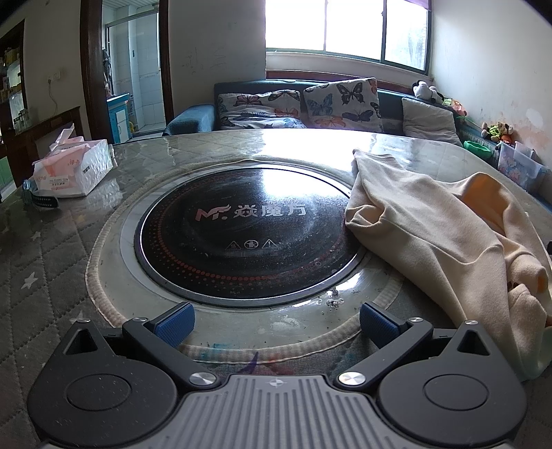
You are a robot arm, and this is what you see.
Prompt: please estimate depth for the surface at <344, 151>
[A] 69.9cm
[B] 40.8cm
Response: [B] 40.8cm

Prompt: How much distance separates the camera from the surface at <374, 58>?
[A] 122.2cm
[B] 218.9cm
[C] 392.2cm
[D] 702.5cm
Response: [B] 218.9cm

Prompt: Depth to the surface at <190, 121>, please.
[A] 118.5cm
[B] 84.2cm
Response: [A] 118.5cm

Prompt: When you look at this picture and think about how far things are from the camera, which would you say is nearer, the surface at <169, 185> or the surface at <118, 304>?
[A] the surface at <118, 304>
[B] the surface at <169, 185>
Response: [A] the surface at <118, 304>

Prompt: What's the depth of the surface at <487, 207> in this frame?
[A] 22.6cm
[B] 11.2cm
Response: [A] 22.6cm

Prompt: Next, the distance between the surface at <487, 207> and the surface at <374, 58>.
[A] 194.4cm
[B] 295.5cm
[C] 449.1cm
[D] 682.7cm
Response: [B] 295.5cm

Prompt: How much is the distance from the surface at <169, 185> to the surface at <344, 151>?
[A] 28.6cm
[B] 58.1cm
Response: [A] 28.6cm

